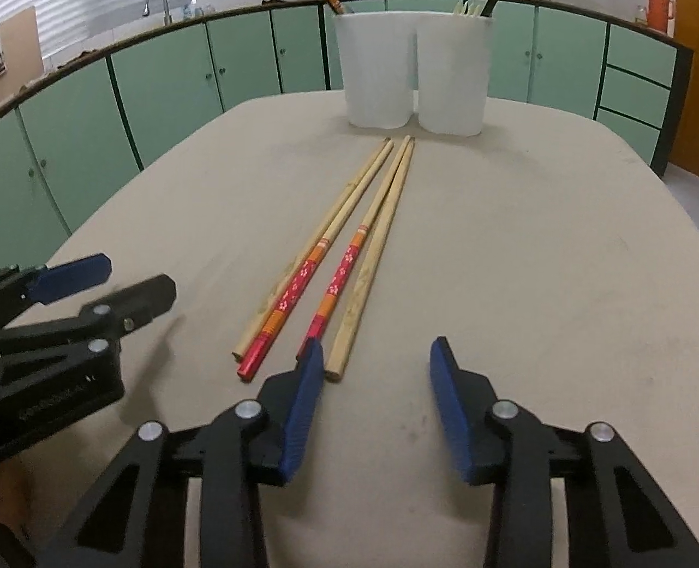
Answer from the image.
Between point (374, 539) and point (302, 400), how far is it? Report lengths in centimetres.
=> 5.2 cm
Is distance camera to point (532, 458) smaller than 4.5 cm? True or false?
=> false
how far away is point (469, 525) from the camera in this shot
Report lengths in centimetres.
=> 8.1 cm
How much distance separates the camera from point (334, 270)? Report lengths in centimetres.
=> 17.0 cm
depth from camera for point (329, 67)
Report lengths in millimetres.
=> 1840 mm
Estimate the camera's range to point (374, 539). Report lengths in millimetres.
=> 83 mm
